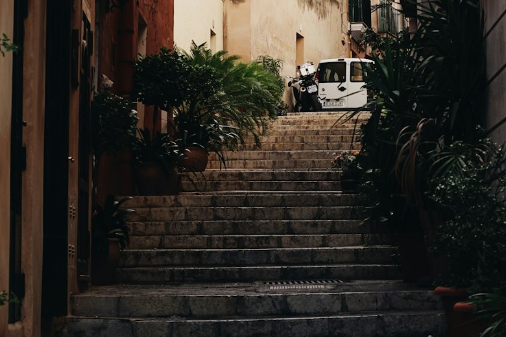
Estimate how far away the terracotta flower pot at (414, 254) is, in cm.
942.2
